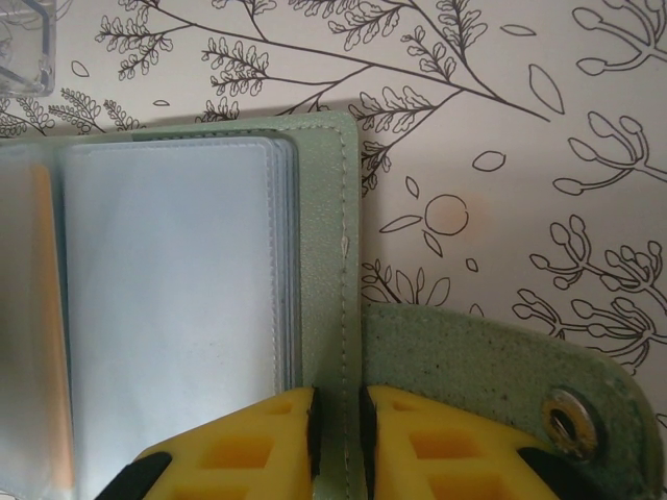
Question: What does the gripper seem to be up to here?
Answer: Grasping or handling the green holder

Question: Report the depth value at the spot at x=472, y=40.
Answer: Approx. 8.3 cm

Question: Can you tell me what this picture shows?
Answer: A yellow two-fingered gripper is reaching toward an open green wallet-like holder with clear plastic sleeves and a snap flap, lying on a white surface printed with black leafy branches.

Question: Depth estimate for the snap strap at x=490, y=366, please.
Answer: Approx. 7.4 cm

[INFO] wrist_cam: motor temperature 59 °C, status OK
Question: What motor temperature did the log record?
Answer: The log recorded a motor temperature of 59 °C.

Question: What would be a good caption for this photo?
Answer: Yellow gripper fingers close in on the edge of an open green card holder.

